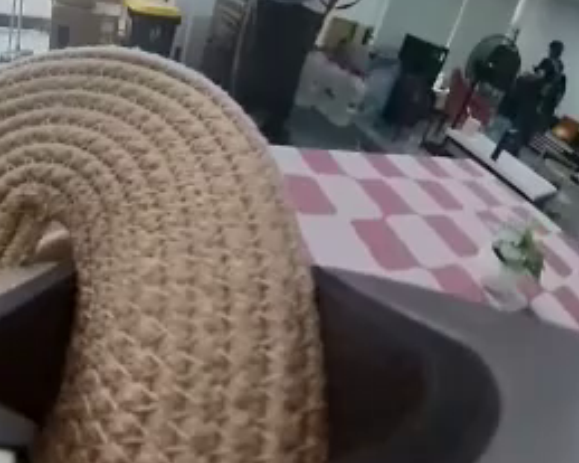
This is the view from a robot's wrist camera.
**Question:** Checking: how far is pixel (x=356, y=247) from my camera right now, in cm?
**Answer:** 39.1 cm.

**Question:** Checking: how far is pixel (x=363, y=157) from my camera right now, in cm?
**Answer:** 59.4 cm.

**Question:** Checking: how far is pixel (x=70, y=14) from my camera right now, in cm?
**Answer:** 150.6 cm.

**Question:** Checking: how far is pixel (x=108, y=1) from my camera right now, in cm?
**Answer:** 180.1 cm.

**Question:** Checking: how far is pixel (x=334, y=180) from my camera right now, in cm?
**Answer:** 49.3 cm.

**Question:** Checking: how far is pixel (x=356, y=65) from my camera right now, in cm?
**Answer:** 308.8 cm.

